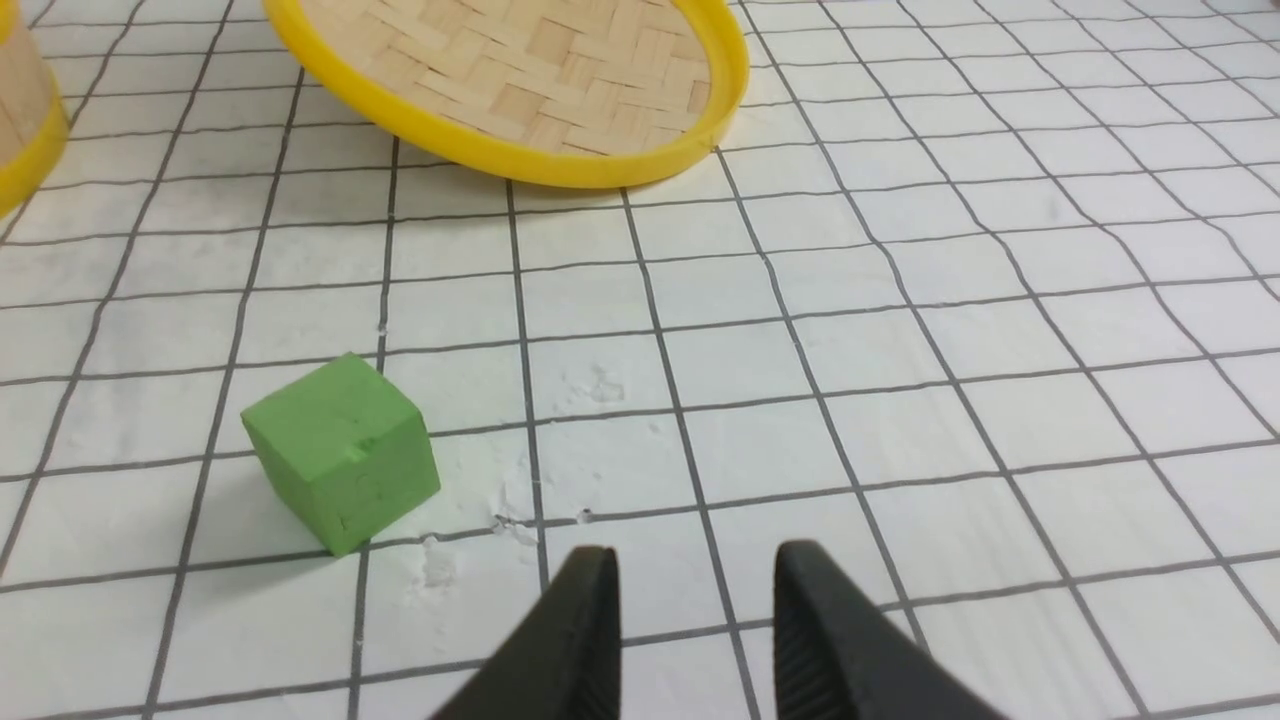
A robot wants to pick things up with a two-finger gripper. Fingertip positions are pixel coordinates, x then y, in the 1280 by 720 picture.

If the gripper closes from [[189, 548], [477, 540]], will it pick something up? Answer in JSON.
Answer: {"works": false, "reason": "slips"}

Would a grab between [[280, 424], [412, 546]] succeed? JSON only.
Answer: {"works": true}

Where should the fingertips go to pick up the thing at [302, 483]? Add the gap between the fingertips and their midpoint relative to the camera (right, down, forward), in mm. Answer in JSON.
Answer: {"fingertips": [[215, 478], [485, 472]], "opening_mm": 75, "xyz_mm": [-87, 28, 258]}

